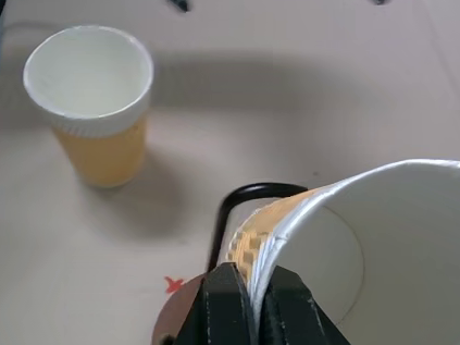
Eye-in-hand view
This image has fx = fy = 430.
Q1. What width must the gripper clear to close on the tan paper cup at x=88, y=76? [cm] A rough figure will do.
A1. About 7 cm.

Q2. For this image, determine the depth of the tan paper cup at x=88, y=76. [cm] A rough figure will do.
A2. Roughly 27 cm.

